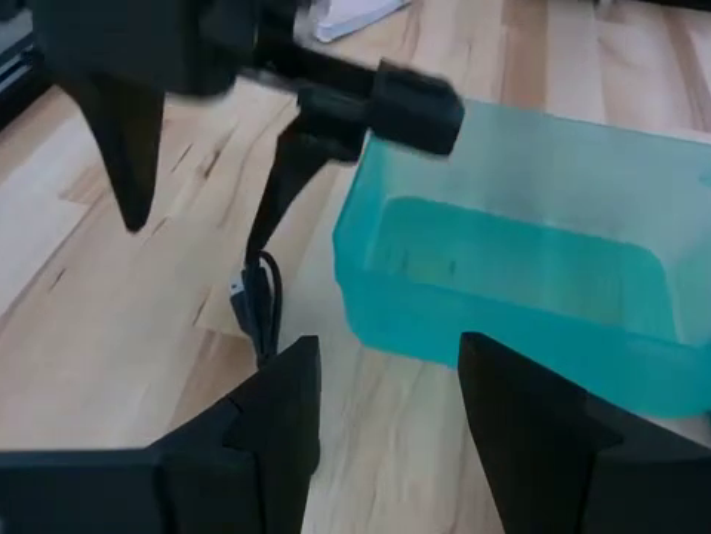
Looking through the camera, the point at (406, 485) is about 7.7 in away.
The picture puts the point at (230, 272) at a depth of 10.0 in.
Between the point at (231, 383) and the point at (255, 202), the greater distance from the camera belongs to the point at (255, 202).
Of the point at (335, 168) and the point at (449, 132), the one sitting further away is the point at (335, 168).
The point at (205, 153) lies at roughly 12.2 in from the camera.
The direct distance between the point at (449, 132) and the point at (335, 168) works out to 6.2 in.
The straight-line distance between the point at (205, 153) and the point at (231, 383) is 6.4 in.
